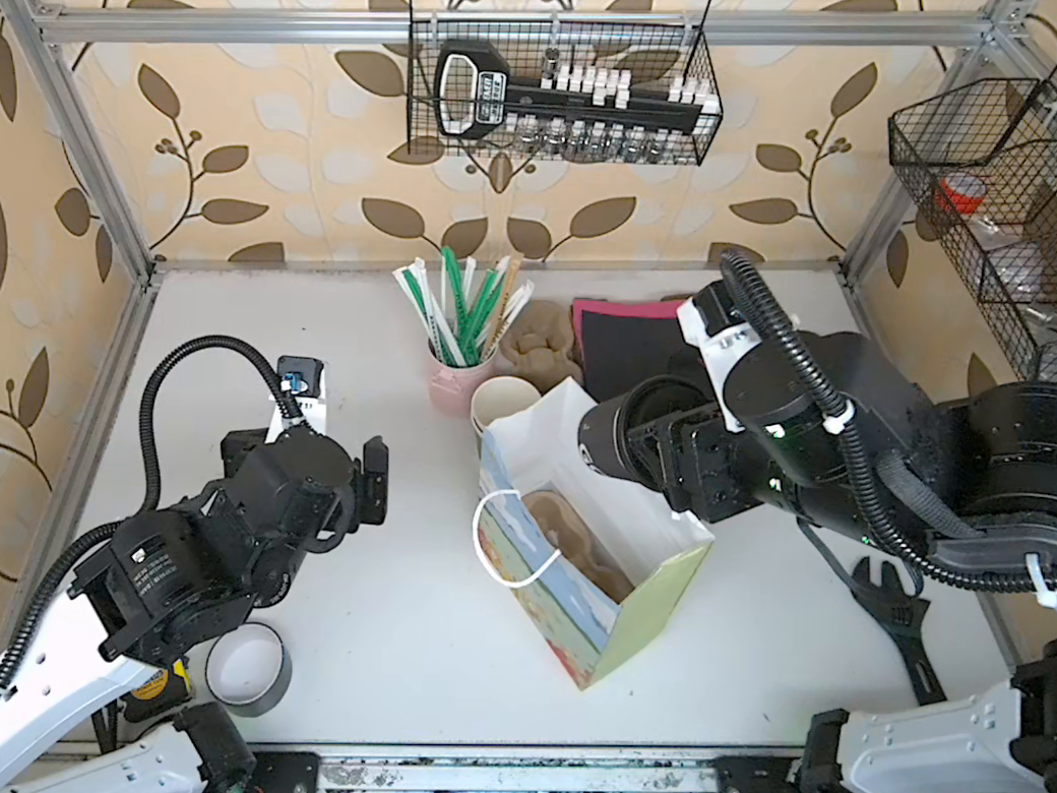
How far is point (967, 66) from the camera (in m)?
0.96
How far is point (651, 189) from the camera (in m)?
1.16
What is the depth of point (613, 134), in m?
0.89
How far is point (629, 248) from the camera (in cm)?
123.5
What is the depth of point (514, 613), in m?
0.88
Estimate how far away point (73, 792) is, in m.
0.55
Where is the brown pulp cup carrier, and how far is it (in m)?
(566, 529), 0.906 m
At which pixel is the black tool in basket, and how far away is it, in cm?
(474, 93), 85.7 cm
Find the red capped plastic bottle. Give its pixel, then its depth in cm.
(959, 191), 88.9 cm
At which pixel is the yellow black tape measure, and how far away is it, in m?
(158, 692), 0.795 m
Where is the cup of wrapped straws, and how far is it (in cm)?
(461, 311), 99.1 cm
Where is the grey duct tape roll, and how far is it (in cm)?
(248, 668), 84.1 cm
